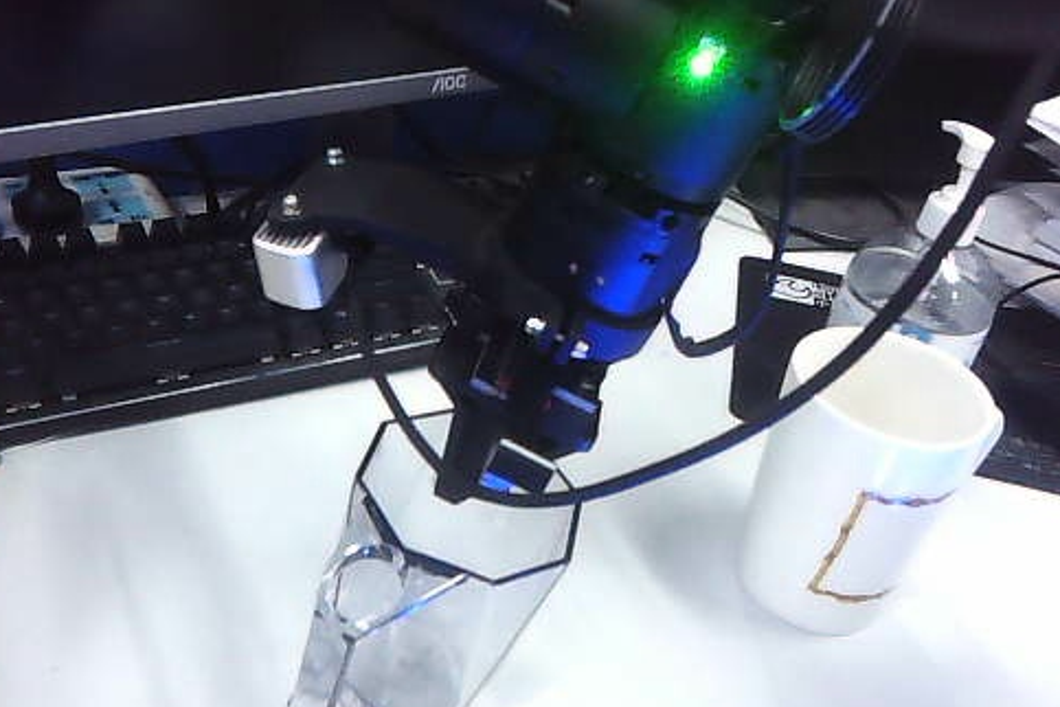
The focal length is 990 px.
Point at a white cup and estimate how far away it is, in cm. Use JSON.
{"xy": [865, 466], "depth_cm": 39.6}
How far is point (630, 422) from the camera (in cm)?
57.1
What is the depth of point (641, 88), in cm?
26.7
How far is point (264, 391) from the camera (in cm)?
54.4
